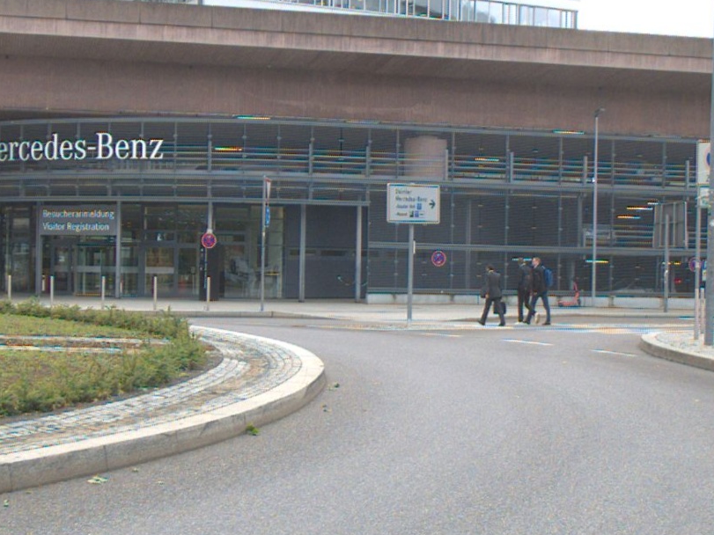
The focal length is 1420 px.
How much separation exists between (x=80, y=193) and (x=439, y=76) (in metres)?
18.0

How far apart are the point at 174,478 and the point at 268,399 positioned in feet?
10.8

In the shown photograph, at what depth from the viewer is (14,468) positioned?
873 centimetres

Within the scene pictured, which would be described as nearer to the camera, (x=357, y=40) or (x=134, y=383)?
(x=134, y=383)

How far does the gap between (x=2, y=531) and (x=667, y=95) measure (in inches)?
2563

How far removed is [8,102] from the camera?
61.1m

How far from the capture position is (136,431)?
35.0ft

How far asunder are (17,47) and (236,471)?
5203 centimetres

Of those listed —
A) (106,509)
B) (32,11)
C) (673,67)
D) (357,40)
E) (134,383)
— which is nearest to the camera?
(106,509)

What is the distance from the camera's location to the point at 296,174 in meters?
58.9

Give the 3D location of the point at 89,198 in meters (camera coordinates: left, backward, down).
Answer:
(11.15, -58.84, -2.74)

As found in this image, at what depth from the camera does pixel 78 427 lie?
1119 centimetres

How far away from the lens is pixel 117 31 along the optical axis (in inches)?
2298

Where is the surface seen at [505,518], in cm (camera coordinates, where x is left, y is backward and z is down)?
(-91, -878, 147)

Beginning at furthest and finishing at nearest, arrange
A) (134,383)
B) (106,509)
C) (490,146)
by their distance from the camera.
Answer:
(490,146) → (134,383) → (106,509)

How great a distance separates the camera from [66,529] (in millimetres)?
7815

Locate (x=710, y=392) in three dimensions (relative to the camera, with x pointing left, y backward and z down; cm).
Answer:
(-447, -1817, 151)

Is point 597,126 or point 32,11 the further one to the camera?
point 597,126

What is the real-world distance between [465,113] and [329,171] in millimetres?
8210

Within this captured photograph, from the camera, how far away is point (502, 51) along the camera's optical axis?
63.0m

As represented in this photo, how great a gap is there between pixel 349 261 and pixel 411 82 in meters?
8.84

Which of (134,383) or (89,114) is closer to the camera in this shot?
(134,383)

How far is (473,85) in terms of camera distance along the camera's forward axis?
67.0 m
